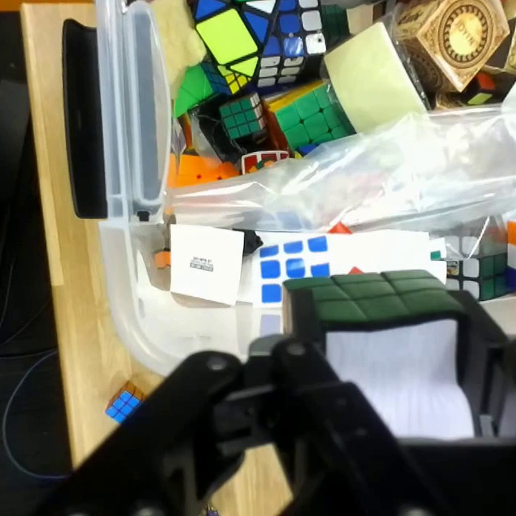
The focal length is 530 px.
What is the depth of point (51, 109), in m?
0.51
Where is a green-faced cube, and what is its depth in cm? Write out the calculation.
Location: (241, 112)
Endpoints: (224, 124), (262, 110)
Apparent size = √((262 − 224)² + (124 − 110)²) = 40 px
True size ≈ 3.5 cm
Depth = focal length × true size ÷ apparent size = 530 × 3.5 ÷ 40 = 46.4 cm
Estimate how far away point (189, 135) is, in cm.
48.4
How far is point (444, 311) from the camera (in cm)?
16.0
